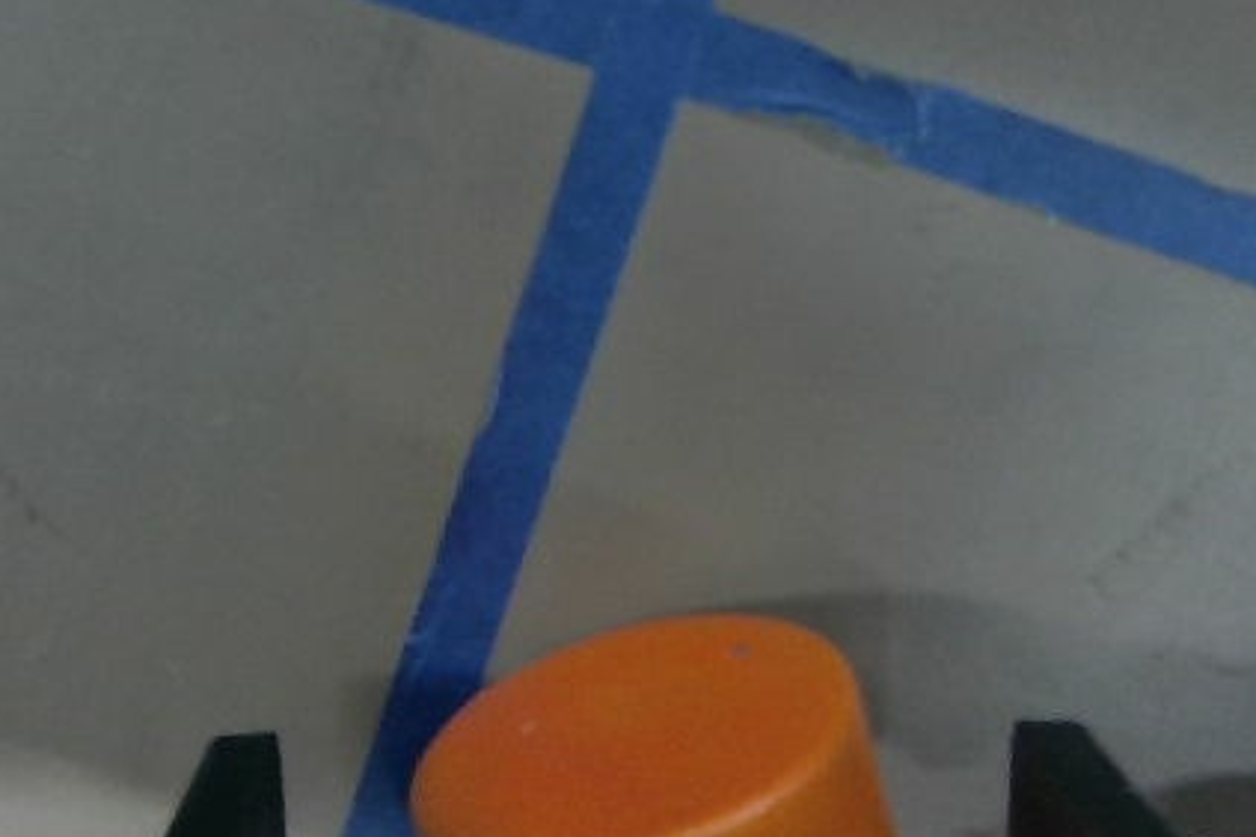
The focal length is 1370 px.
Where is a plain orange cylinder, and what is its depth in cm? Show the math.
Pixel: (651, 814)
Endpoints: (414, 802), (883, 802)
Span in the image = 883 − 414 = 469 px
True span ≈ 5.0 cm
Distance from the camera = focal length × true span / span in the image = 1370 × 5.0 / 469 = 14.6 cm
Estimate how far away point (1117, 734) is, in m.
0.17
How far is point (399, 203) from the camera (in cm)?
15.5
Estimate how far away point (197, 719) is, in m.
0.16
